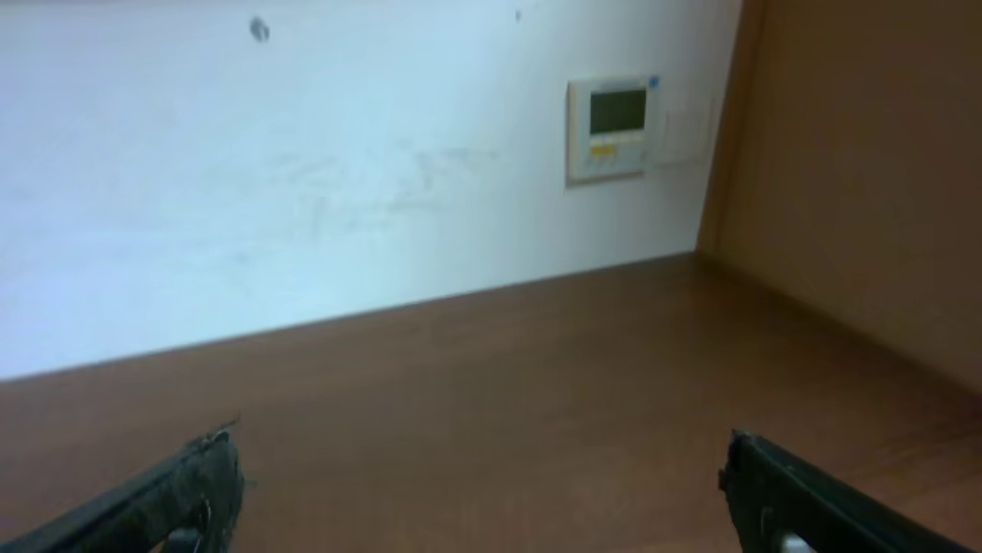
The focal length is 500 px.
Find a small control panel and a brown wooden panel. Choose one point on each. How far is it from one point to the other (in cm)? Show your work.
Small control panel: at (616, 126), depth ≈ 64.8 cm
Brown wooden panel: at (860, 154), depth ≈ 53.6 cm
Gap in the image plane ≈ 24.5 cm
Depth gap = 64.8 - 53.6 = 11.2 cm
Total distance = √(gap in the image plane² + depth gap²) = √(24.5² + 11.2²) = 26.9 cm
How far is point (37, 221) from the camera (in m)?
0.501
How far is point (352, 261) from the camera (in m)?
0.618
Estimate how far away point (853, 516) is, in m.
0.063
